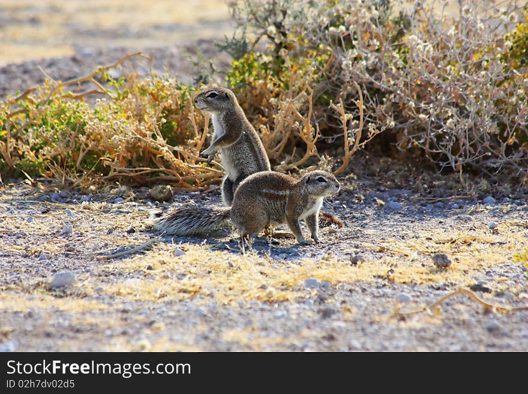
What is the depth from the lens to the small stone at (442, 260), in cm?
1068.7
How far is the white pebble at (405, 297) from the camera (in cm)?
938.3
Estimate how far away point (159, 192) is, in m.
15.344
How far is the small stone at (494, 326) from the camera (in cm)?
823.4
